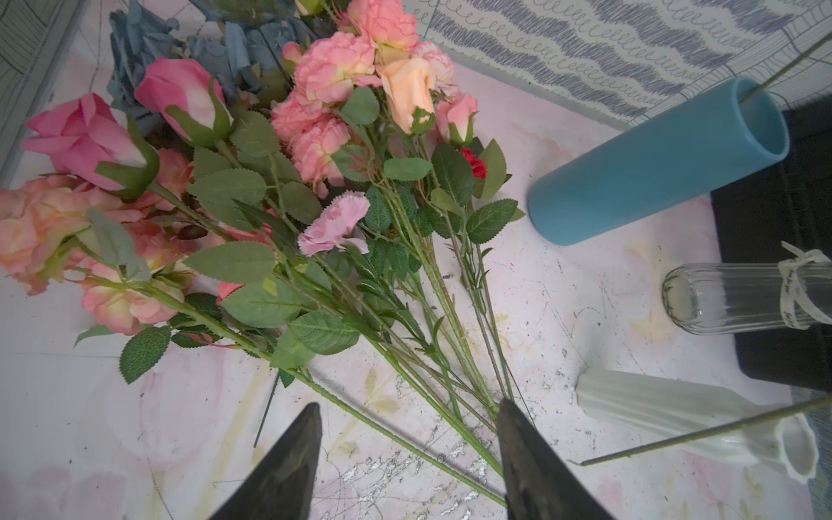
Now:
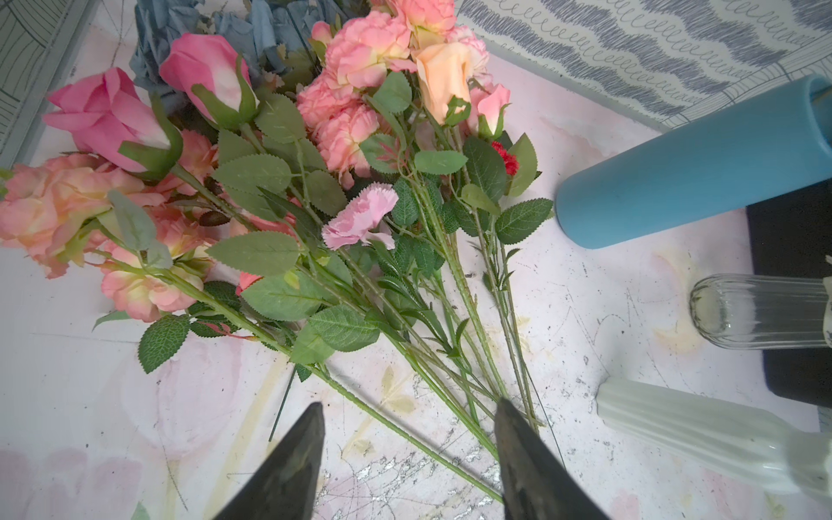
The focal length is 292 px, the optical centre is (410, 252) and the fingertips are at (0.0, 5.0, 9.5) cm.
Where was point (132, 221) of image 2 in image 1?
[110, 237]
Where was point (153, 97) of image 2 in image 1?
[129, 119]
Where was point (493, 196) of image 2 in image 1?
[462, 199]
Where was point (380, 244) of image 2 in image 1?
[354, 249]
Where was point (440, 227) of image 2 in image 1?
[414, 230]
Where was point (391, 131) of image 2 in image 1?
[361, 142]
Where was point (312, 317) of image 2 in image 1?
[292, 323]
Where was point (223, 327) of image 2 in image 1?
[204, 337]
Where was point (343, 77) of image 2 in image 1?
[312, 93]
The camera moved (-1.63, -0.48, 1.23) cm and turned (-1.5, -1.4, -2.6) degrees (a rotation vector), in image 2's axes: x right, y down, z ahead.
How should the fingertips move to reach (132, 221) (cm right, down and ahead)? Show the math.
Match in image 1: (110, 237)
Lens distortion: small
With the camera's turn undone = (110, 237) rotated by (1.5, 1.4, 2.6) degrees = (125, 217)
Disparity in x = 125 - 132 = -7 px, too small to triangulate
Depth by eye ~ 17.4 cm
Right of the camera = (x - centre x) * depth / focal length = (132 - 410) * 17.4 / 292 = -16.6 cm
Down from the camera = (y - centre y) * depth / focal length = (221 - 252) * 17.4 / 292 = -1.8 cm
From the fingertips = (right, down, depth) - fingertips = (-16.6, -1.8, 17.4) - (0.0, 5.0, 9.5) = (-16.6, -6.8, 7.9) cm
Between the fingers? no
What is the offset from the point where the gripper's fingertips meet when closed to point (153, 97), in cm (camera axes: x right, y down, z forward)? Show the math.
Match in image 1: (129, 119)
Lens distortion: small
With the camera's turn undone = (129, 119) rotated by (1.5, 1.4, 2.6) degrees = (145, 100)
Disparity in x = 145 - 153 = -8 px, too small to triangulate
Depth by eye ~ 17.9 cm
Right of the camera ~ -15.8 cm
Down from the camera ~ -9.0 cm
From the fingertips = (right, down, depth) - fingertips = (-15.8, -9.0, 17.9) - (0.0, 5.0, 9.5) = (-15.8, -14.0, 8.4) cm
Between the fingers? no
